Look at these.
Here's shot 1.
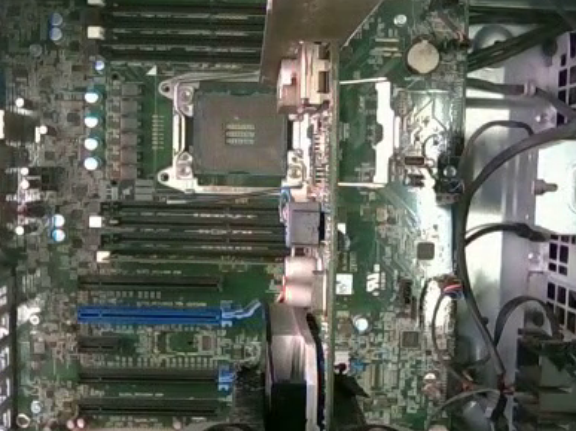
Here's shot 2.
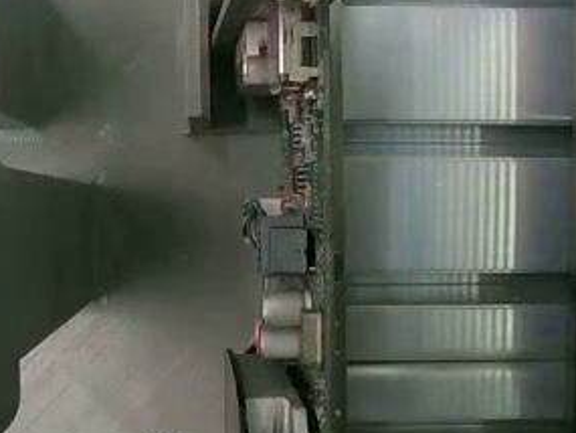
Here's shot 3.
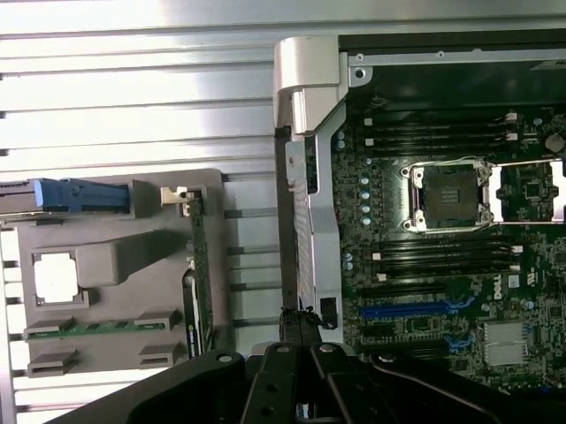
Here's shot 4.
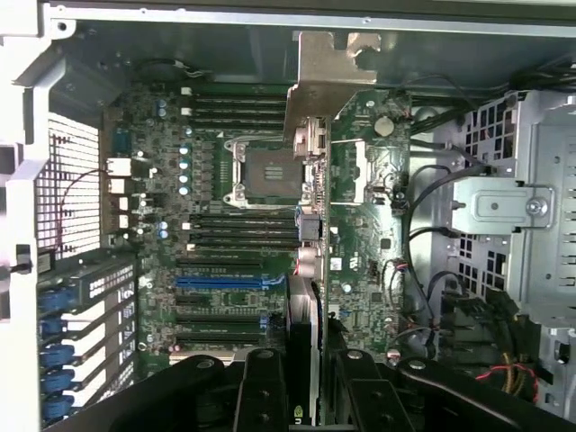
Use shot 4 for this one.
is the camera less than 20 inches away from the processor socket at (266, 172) yes
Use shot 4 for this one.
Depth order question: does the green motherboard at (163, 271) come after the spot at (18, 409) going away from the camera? yes
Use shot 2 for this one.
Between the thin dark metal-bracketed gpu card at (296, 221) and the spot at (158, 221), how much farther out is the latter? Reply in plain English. 2.7 inches.
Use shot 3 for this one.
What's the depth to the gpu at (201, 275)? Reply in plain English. About 12.2 inches from the camera.
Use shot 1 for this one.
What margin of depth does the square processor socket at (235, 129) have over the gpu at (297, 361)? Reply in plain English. Roughly 9.1 inches farther from the camera.
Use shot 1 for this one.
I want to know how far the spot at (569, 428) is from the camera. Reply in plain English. I'd estimate 12.6 inches.
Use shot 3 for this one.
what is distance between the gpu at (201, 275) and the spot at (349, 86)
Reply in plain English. 7.9 inches
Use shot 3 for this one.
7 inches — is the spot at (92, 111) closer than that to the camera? no
